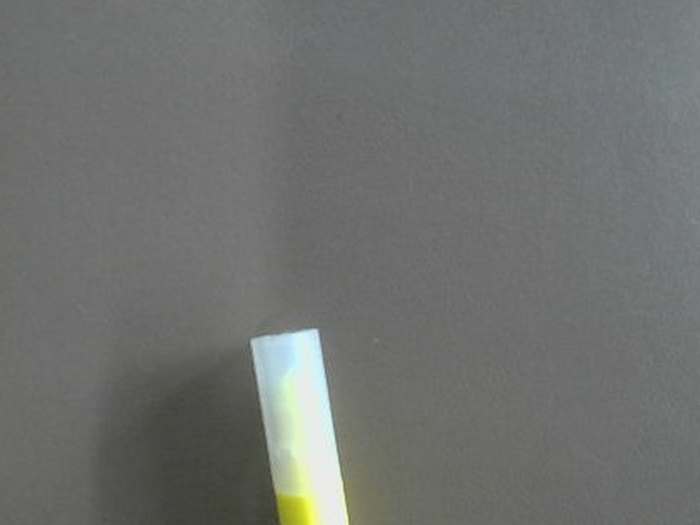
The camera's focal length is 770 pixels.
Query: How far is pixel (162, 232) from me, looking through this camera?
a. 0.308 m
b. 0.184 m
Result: b.
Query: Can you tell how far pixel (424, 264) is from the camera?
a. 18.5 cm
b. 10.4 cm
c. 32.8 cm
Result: a.
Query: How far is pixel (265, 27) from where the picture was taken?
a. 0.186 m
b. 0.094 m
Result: a.
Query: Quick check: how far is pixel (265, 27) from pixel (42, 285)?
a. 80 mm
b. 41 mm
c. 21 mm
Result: a.
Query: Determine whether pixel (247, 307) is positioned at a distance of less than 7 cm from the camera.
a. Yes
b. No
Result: b.
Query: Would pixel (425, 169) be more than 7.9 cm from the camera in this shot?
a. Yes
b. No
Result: a.
